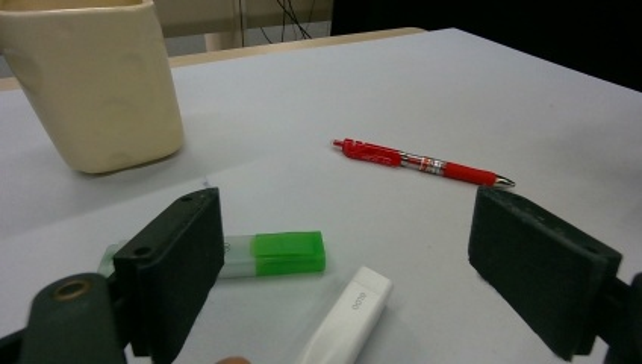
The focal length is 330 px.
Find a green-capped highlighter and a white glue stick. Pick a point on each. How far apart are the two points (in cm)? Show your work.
Green-capped highlighter: pixel (279, 254), depth ≈ 18.3 cm
White glue stick: pixel (333, 348), depth ≈ 14.0 cm
Gap in the image plane ≈ 4.2 cm
Depth gap = 18.3 - 14.0 = 4.3 cm
Straight-line distance = sqrt(gap in the image plane^2 + depth gap^2) = sqrt(4.2^2 + 4.3^2) = 6.0 cm
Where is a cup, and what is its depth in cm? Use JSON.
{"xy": [84, 46], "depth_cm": 18.7}
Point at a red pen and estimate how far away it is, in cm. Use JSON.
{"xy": [359, 150], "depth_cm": 27.6}
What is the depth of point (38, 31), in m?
0.174
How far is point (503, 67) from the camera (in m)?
0.490
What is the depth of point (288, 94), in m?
0.366
